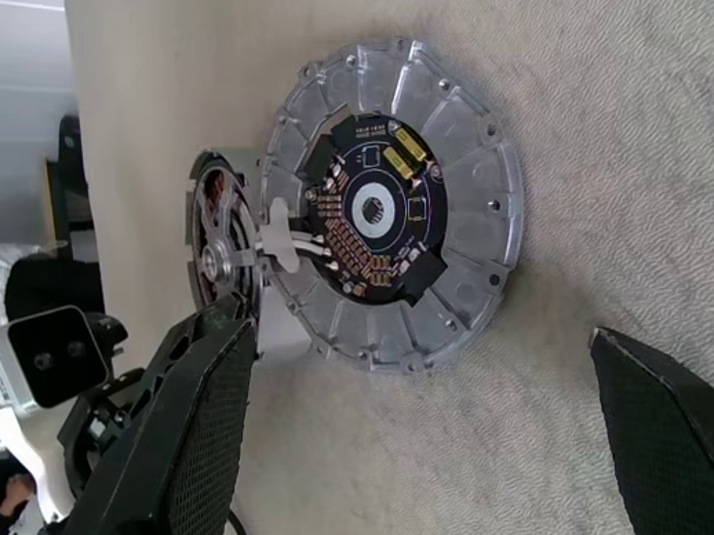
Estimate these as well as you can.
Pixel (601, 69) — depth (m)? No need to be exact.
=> 0.10
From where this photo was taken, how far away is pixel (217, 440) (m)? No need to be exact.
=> 0.08
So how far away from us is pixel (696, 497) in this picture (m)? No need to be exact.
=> 0.07
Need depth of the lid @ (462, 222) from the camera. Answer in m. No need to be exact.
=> 0.13
